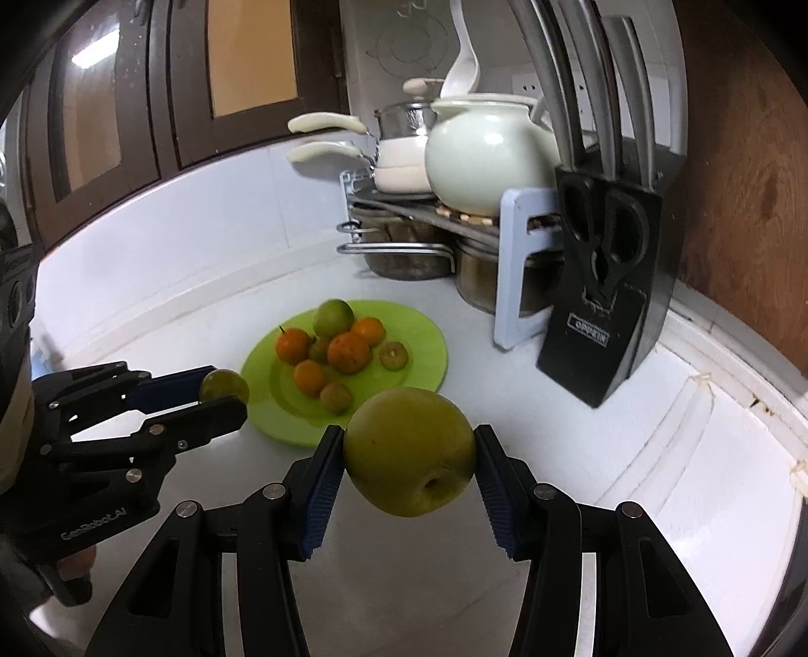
Between the small green fruit at 222,385 and the rack at 515,263, which is nearer the lens?
Answer: small green fruit
Of the green plate at 424,354 and the white pot at 485,151, which is a longer way from the camera?
Answer: green plate
0.084 metres: is the large green apple at 410,452 wider than that? Reply YES or NO.
Answer: NO
I need to know which of the black knife block at 601,303 and the large green apple at 410,452 is farther from the camera.
Answer: black knife block
